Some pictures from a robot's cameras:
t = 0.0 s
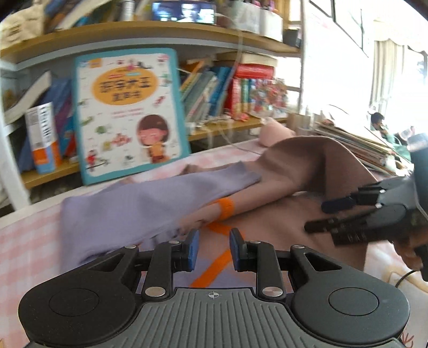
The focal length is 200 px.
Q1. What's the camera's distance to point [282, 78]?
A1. roughly 684 millimeters

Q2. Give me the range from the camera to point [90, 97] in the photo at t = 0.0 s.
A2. roughly 322 millimeters

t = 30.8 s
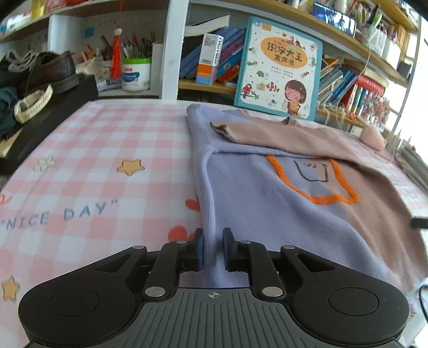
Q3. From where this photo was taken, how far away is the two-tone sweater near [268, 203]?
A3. roughly 204 millimeters

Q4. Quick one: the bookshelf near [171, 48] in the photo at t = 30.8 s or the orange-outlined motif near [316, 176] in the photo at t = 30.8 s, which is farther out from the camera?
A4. the bookshelf

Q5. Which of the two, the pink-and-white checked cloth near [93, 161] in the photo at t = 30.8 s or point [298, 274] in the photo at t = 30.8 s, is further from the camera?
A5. the pink-and-white checked cloth near [93, 161] in the photo at t = 30.8 s

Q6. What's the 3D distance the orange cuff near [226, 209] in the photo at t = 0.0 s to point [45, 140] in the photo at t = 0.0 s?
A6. roughly 374 millimeters

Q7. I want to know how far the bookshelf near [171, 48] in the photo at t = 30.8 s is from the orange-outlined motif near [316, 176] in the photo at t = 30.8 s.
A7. roughly 420 millimeters

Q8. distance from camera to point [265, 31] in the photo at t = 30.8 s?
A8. roughly 421 millimeters

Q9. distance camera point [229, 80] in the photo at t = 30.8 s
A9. roughly 511 millimeters

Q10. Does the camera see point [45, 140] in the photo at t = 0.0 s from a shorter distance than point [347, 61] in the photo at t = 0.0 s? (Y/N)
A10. Y

